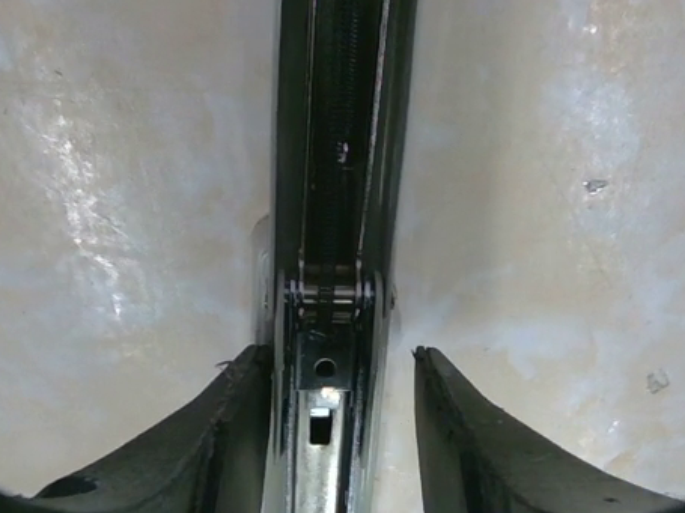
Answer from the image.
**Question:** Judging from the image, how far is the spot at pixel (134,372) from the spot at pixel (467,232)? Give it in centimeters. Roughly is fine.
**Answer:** 9 centimeters.

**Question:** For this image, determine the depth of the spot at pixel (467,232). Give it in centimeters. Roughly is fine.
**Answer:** 15 centimeters.

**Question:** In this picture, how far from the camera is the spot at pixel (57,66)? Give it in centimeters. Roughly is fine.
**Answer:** 13 centimeters.

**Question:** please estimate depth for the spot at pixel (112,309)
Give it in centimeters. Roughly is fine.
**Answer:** 15 centimeters.

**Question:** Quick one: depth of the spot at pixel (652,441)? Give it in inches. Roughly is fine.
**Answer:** 7 inches.

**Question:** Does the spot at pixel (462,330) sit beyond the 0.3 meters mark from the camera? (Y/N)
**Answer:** N.

